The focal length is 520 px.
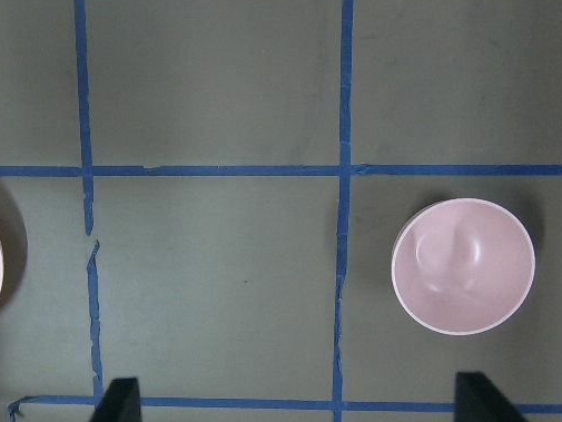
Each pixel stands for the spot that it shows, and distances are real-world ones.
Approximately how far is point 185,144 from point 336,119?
0.142 meters

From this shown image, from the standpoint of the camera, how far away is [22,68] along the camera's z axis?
18.36 inches

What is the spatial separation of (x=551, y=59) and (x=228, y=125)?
0.966 ft

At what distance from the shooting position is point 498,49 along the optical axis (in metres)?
0.467

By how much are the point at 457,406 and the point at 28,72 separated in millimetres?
465

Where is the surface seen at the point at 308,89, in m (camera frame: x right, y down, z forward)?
(0.025, -0.111, 0.472)

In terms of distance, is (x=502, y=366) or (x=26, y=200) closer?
(x=26, y=200)

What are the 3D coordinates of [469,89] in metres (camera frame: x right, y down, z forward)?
(0.169, -0.110, 0.473)

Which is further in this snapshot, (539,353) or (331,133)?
(539,353)

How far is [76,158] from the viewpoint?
0.481 metres

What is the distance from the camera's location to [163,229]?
1.620 feet

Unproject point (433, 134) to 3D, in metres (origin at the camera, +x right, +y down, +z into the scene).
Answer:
(0.140, -0.071, 0.480)

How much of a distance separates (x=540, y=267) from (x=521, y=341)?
7.5 centimetres

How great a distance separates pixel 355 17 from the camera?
461 mm

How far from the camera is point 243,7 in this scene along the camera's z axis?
0.458 metres

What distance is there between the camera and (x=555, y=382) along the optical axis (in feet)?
1.720

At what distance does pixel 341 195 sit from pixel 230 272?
129 mm

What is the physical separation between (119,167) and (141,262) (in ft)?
0.309

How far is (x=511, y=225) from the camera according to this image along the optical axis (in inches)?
17.86

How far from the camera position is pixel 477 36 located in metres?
0.464

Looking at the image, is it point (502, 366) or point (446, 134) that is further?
point (502, 366)
